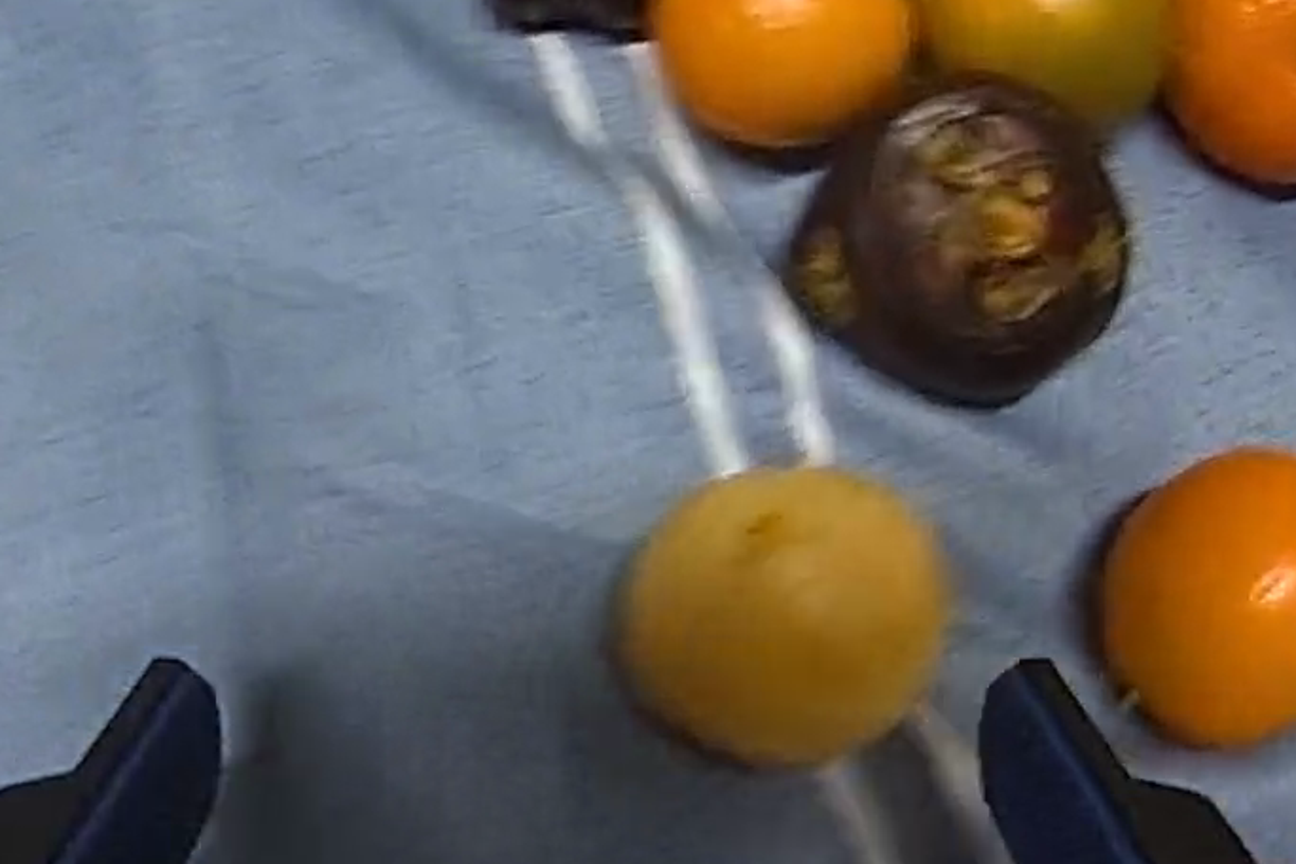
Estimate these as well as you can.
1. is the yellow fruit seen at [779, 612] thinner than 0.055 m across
yes
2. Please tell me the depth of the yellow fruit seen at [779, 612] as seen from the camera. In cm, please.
around 12.6 cm
